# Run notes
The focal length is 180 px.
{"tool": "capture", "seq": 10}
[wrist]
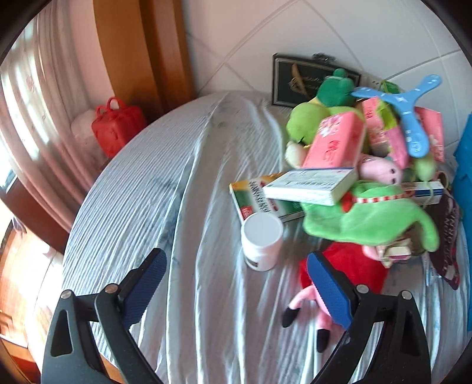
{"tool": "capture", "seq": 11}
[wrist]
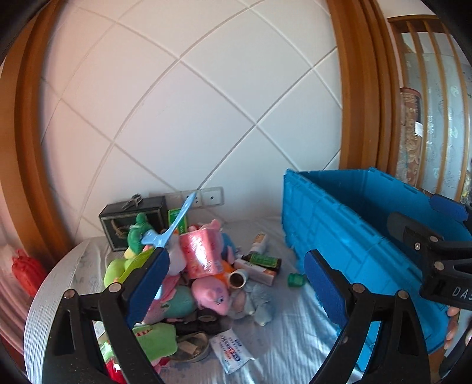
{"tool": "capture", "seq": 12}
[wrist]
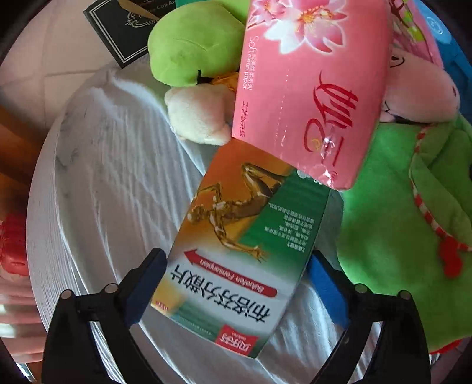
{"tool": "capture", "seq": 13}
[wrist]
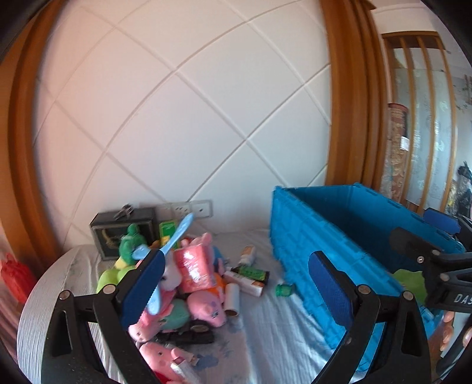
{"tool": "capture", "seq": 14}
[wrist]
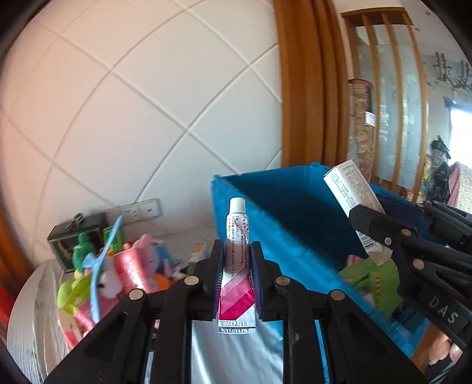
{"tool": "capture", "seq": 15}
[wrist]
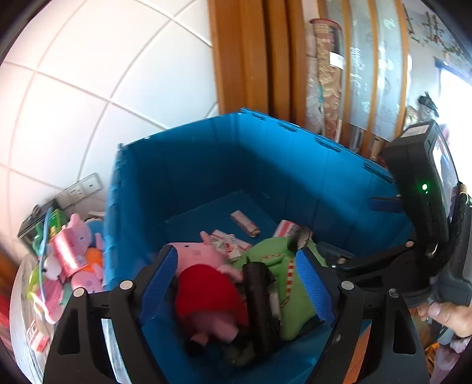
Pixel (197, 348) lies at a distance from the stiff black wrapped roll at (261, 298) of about 4.6 inches.
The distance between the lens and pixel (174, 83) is 23.0 inches.
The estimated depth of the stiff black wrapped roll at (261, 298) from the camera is 9.2 inches.
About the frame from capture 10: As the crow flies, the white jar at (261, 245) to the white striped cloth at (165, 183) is 9.0 inches.
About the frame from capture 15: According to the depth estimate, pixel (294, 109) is 31.7 inches from the camera.
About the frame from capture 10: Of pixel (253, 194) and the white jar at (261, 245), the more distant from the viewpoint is pixel (253, 194).
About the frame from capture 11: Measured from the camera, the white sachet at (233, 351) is 11.3 inches away.
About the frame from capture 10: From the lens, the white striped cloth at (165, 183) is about 12.5 inches away.
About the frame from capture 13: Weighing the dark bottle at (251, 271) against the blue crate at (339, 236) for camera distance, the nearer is the blue crate.
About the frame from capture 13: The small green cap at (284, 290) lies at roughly 19.1 inches from the camera.
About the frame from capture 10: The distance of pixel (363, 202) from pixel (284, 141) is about 10.2 inches.
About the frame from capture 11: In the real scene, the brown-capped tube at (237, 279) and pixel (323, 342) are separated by 11.2 inches, point to point.
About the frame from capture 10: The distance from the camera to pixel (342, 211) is 6.4 inches.
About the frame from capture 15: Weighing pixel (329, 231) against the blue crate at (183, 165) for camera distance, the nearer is pixel (329, 231).
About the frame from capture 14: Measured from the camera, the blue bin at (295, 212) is 26.2 inches away.
